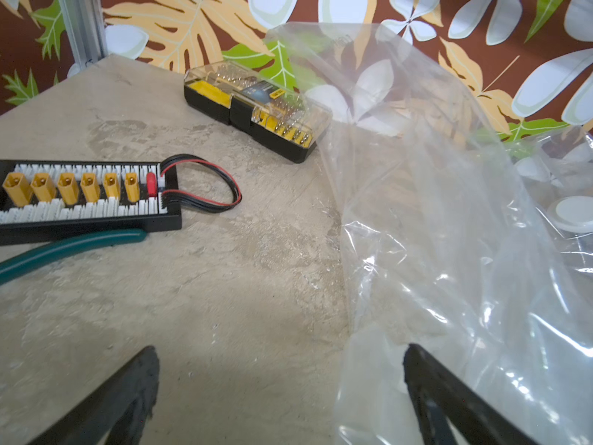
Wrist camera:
Q: camera to the point at [281, 366] distance pls
In metres, please. A rough figure will do.
A: 0.16
Q: Which is farther out, the point at [111, 320] or the point at [295, 301]?
A: point at [295, 301]
Q: Determine the distance from the point at [295, 301] to the point at [195, 377]. In metres, please. A rough figure will do.
A: 0.08
Q: How far back from the lens is the point at [49, 299] (metres)? A rough figure will do.
A: 0.15
Q: Give me the depth of the point at [205, 381]. In metres, please. A rough figure will do.
A: 0.15
Q: please estimate depth for the point at [235, 393]
In metres, please. A rough figure will do.
A: 0.15
Q: For this image, determine the depth of the point at [195, 377]. In metres, please. A rough figure will do.
A: 0.15
